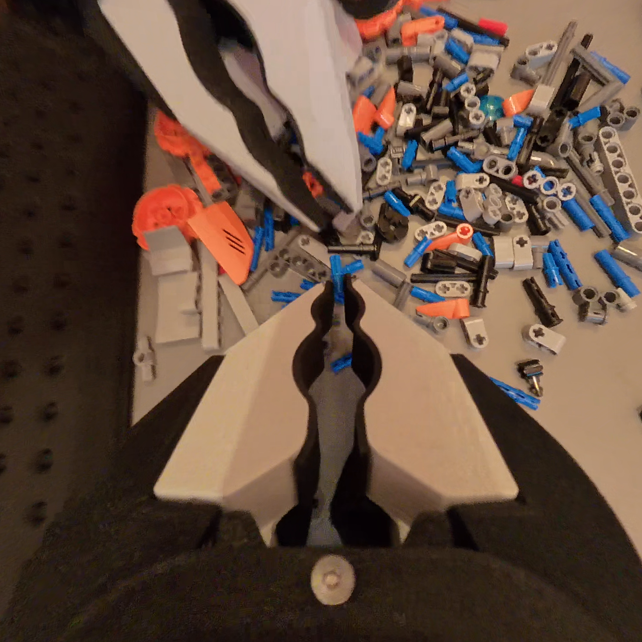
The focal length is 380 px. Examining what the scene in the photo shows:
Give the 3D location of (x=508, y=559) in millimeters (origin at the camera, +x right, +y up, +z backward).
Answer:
(28, -35, -54)

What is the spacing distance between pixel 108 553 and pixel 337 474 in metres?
0.120

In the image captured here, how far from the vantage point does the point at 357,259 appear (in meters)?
0.183

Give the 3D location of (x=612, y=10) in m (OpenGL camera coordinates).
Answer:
(0.156, 0.165, -0.192)

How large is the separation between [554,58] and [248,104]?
0.544 ft

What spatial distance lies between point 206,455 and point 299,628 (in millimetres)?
34

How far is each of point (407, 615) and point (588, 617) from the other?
0.073 feet

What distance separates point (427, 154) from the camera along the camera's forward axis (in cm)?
19.4

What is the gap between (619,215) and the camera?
0.536 feet

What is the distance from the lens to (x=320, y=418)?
17.3 cm

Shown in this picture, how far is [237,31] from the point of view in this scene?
148mm

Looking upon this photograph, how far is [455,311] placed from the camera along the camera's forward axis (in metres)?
0.166

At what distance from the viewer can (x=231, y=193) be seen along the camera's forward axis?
206 mm

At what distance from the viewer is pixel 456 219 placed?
0.588ft

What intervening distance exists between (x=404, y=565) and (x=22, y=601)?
0.051 meters

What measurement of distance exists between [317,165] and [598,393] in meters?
0.145

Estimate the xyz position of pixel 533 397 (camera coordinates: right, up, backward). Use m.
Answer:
(0.088, -0.032, -0.152)

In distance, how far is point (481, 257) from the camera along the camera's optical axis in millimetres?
169
